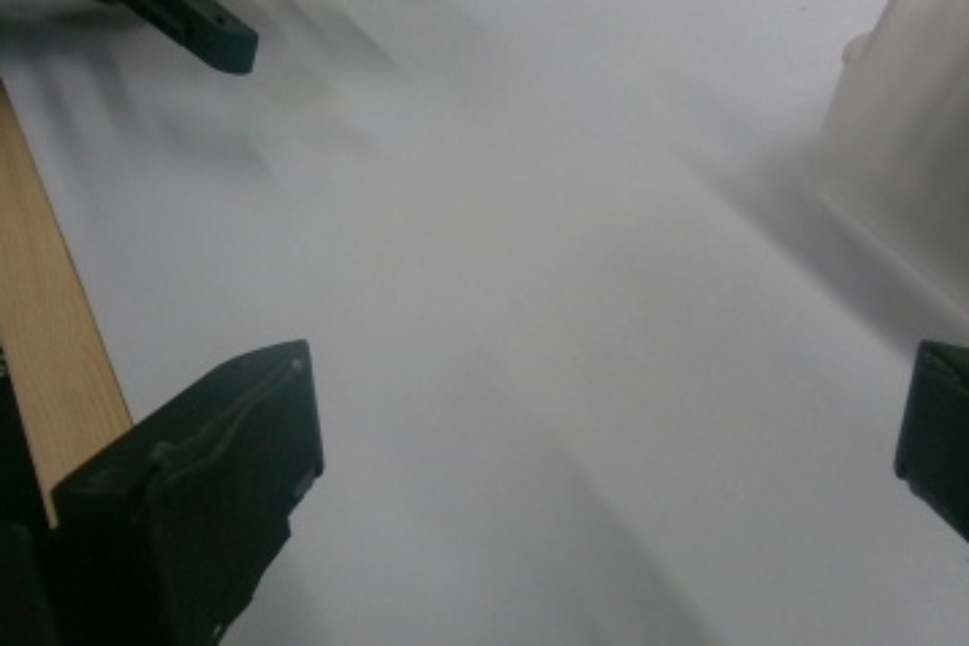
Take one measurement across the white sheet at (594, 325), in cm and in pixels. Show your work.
Physical size ≈ 29.3 cm
Edges: (101, 325), (954, 325)
Apparent size = 954 - 101 = 853 px
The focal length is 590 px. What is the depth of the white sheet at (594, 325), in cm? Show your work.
Distance = focal length * physical size / apparent size = 590 * 29.3 / 853 = 20.3 cm
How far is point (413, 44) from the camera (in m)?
0.293
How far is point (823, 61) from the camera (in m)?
0.304
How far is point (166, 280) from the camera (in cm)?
20.5
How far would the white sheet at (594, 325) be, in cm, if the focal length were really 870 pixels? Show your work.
Distance = focal length * physical size / apparent size = 870 * 29.3 / 853 = 29.9 cm
